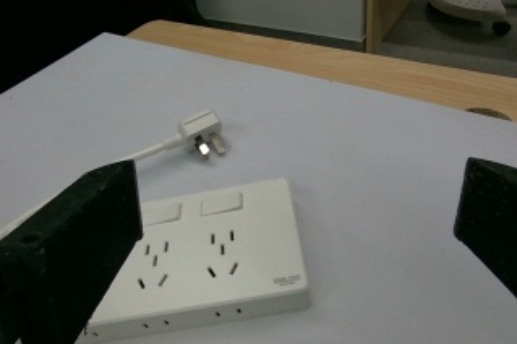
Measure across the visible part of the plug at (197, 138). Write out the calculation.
Physical size ≈ 3.5 cm
Endpoints: (183, 144), (220, 130)
Size in the image = √((220 - 183)² + (144 - 130)²) = 40 px
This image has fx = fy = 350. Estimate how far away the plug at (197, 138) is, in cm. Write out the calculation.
Distance from the camera = focal length × physical size / size in the image = 350 × 3.5 / 40 = 30.6 cm
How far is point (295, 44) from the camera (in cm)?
48.4
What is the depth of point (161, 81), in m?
0.429
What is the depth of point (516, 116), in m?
0.324
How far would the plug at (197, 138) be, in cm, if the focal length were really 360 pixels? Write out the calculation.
Distance from the camera = focal length × physical size / size in the image = 360 × 3.5 / 40 = 31.5 cm
